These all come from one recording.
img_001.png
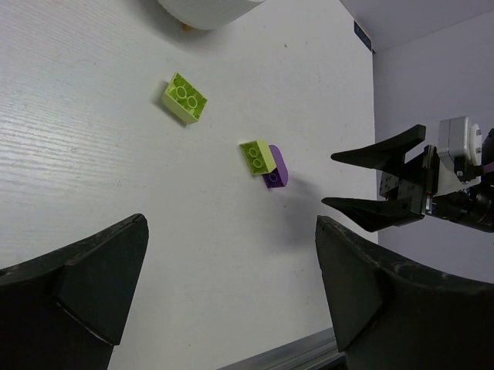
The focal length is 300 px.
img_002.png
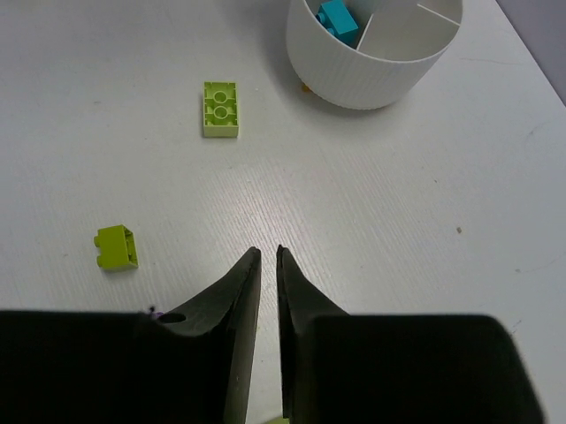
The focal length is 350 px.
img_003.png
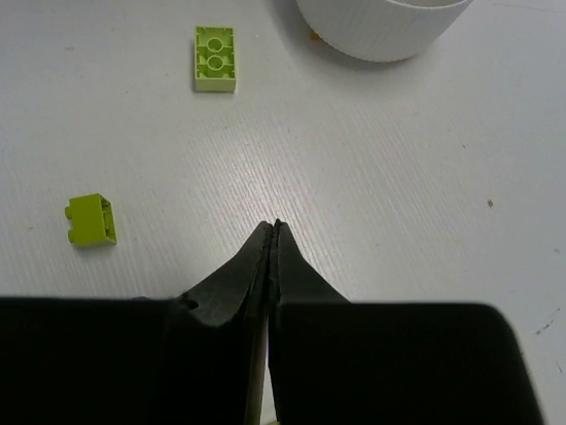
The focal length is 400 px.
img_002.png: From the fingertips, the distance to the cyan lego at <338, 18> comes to 22.6 centimetres.
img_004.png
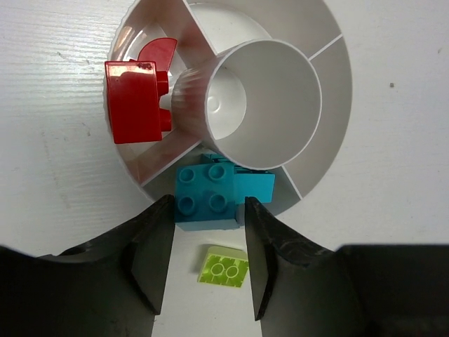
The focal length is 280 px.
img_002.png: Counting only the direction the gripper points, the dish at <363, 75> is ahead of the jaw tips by 19.4 centimetres.
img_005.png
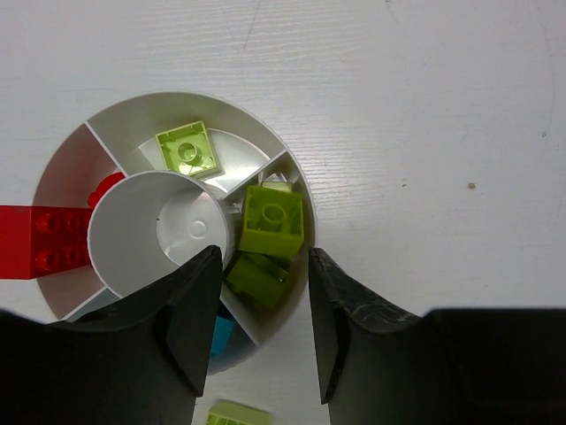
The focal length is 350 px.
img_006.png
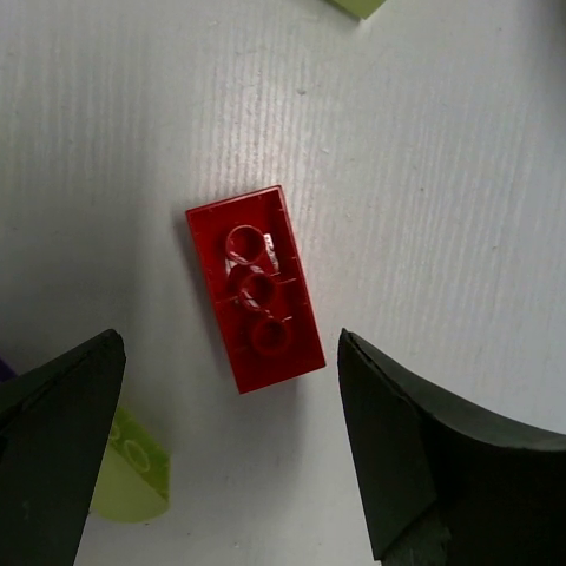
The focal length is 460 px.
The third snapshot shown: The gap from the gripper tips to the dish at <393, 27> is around 21.3 centimetres.
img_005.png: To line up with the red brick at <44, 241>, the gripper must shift left.
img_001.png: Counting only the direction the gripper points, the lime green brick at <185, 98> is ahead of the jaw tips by 20.3 centimetres.
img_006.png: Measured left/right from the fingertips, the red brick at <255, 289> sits 0.8 centimetres right.
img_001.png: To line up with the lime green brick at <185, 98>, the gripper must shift left.
